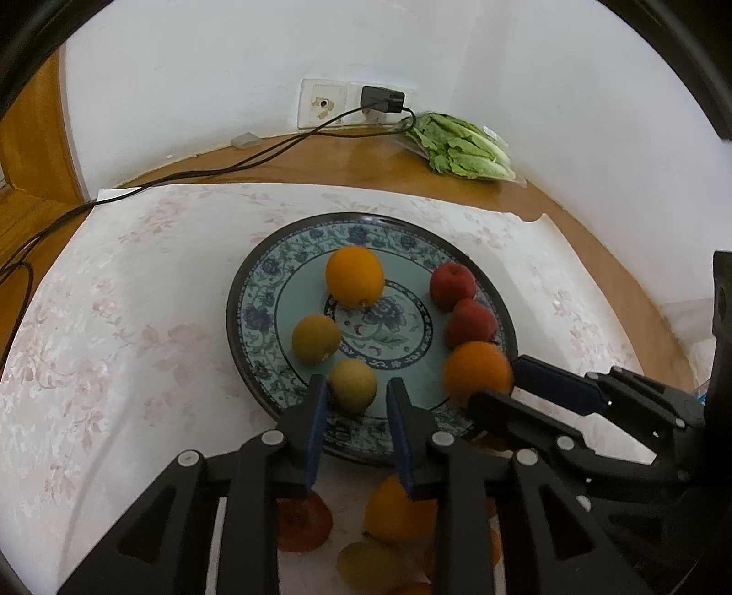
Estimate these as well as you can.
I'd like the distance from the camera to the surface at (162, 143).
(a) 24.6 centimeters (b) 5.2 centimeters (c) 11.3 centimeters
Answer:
(a) 24.6 centimeters
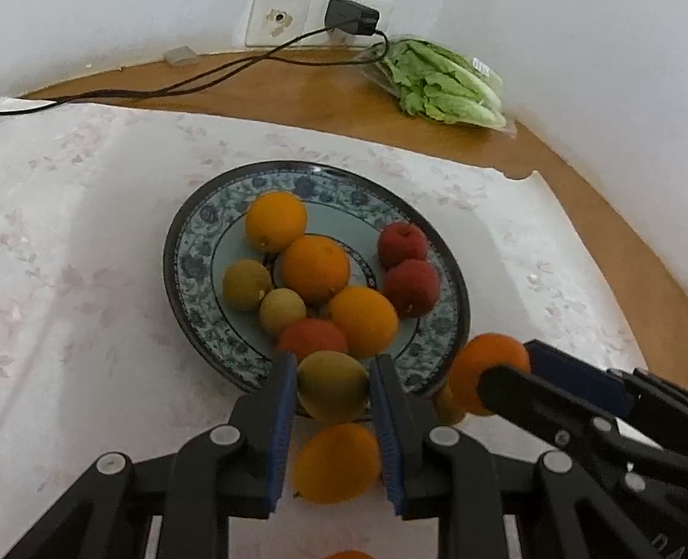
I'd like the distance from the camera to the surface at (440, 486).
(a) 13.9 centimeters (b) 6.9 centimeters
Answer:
(b) 6.9 centimeters
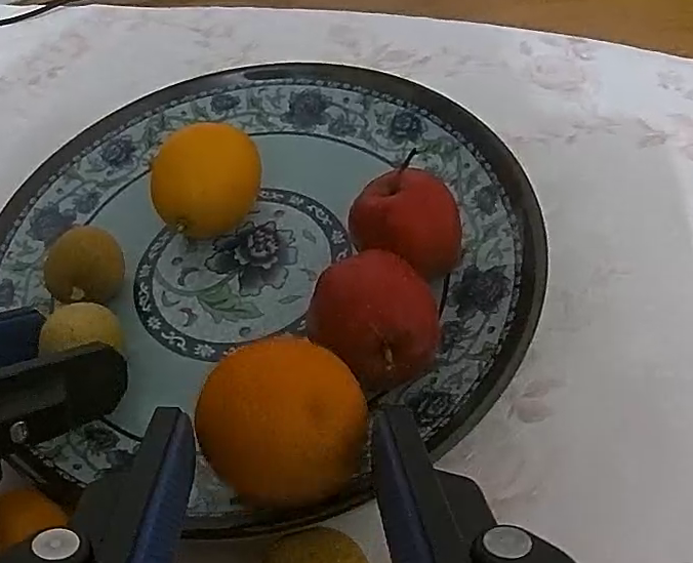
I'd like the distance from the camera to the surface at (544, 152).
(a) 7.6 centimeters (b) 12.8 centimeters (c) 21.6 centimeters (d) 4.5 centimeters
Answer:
(c) 21.6 centimeters
